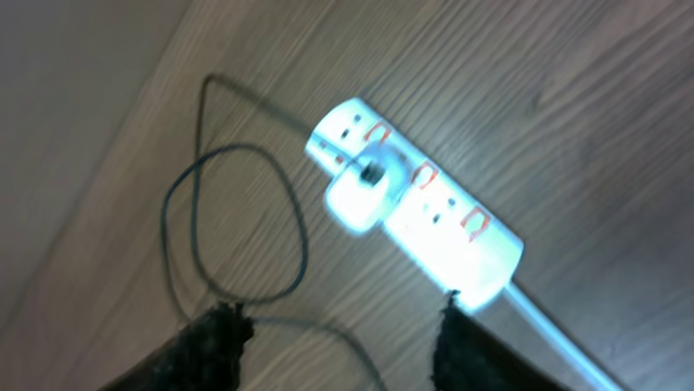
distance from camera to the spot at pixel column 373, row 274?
33.5 cm from the camera.

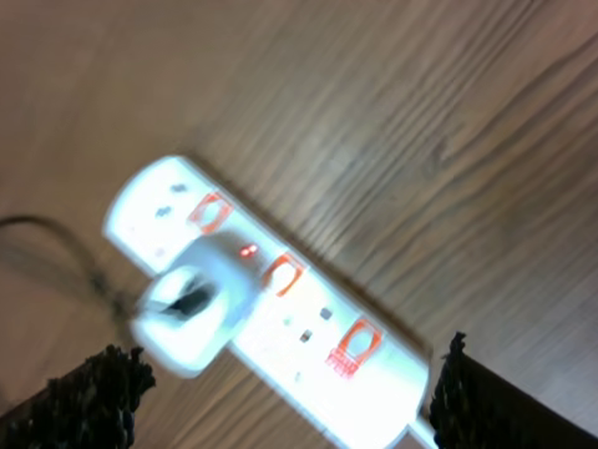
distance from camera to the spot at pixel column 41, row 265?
30.2 cm from the camera.

